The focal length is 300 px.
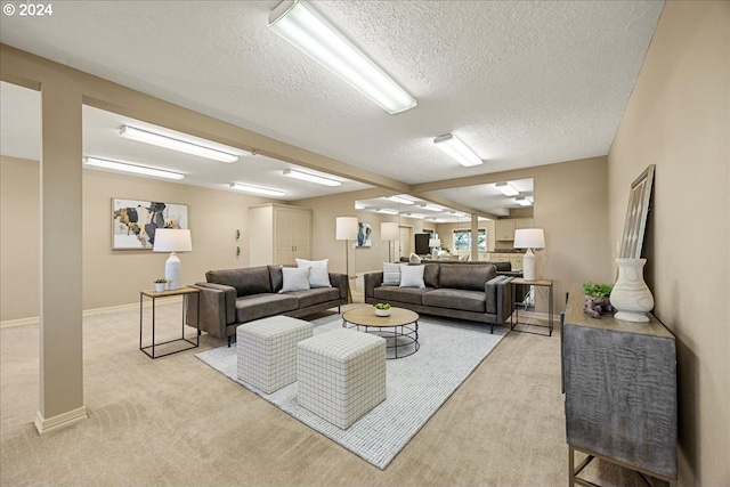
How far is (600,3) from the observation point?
154 centimetres

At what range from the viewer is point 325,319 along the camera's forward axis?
4523 millimetres

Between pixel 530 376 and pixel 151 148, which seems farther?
pixel 151 148

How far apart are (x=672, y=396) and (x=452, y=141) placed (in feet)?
9.57

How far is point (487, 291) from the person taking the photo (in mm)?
3857

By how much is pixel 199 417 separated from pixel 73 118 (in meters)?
2.25

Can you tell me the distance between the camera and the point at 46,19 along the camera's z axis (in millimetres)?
1656

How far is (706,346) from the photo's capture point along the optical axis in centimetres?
109

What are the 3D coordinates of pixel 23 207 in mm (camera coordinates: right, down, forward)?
(-5075, -542, 4387)

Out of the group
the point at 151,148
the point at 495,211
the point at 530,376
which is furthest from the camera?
the point at 495,211

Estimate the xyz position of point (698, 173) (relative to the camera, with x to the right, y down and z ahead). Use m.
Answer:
(1.31, -0.27, 1.16)

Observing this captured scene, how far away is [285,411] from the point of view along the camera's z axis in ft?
6.95

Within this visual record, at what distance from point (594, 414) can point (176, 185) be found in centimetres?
703

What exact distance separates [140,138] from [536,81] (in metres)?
3.96

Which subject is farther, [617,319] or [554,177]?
[554,177]

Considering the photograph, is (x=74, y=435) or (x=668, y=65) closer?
(x=668, y=65)

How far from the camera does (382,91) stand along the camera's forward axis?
7.58 ft

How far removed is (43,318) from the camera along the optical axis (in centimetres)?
191

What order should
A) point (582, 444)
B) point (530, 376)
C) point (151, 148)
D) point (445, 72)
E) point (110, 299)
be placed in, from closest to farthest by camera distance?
point (582, 444) < point (445, 72) < point (530, 376) < point (151, 148) < point (110, 299)

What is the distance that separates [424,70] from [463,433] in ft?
8.11

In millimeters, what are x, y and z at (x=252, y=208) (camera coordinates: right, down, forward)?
(-2779, -875, 7305)

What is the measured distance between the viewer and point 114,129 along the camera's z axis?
10.7 ft

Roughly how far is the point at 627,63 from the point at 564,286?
3282 millimetres
